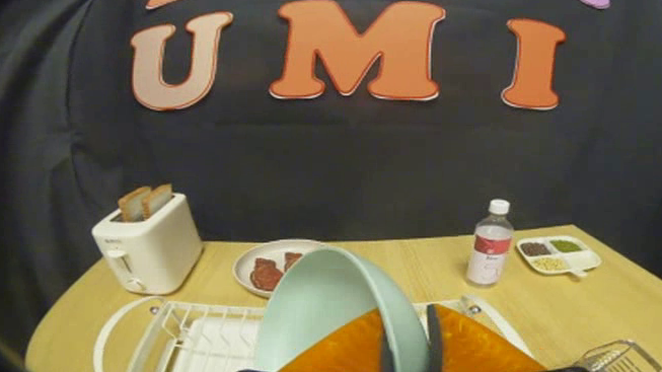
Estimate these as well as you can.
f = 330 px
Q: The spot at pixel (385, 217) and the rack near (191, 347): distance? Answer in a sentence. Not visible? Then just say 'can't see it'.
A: My estimate is 515 mm.
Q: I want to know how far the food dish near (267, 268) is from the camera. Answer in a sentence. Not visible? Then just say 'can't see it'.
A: That's 578 mm.
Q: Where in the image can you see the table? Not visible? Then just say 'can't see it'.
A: (606, 301)
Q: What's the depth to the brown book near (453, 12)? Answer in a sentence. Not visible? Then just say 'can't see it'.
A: can't see it
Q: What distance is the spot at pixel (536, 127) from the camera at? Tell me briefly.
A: 644 mm, roughly.
